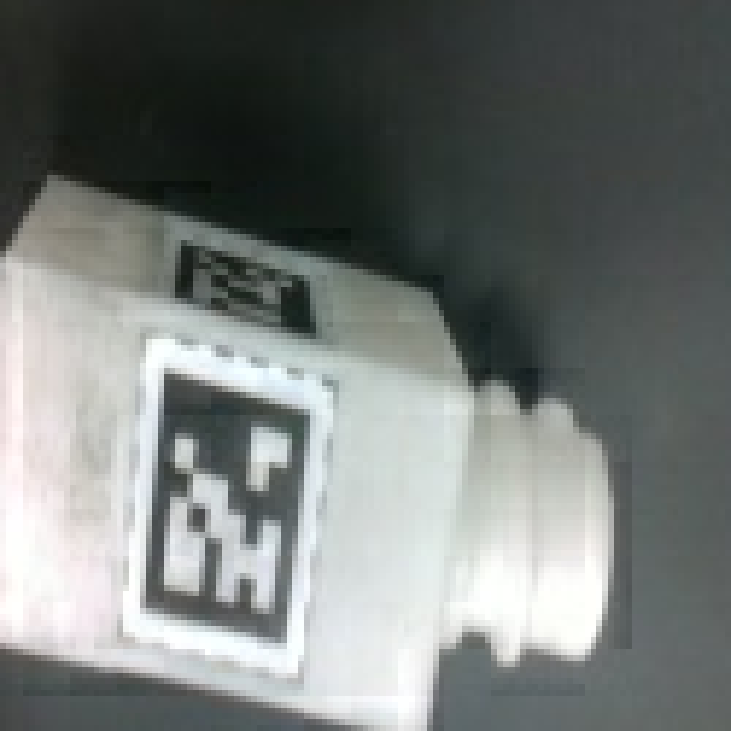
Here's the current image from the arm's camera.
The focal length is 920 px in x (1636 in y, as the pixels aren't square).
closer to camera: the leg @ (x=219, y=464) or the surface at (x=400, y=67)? The leg @ (x=219, y=464)
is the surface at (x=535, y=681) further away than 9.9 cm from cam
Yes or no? Yes
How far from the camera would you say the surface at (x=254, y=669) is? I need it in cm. Approx. 12.5 cm
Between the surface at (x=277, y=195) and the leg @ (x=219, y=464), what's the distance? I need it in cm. Approx. 3.3 cm
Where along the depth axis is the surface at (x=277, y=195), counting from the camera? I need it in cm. Approx. 14.4 cm
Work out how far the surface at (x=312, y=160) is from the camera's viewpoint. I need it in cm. Approx. 14.4 cm
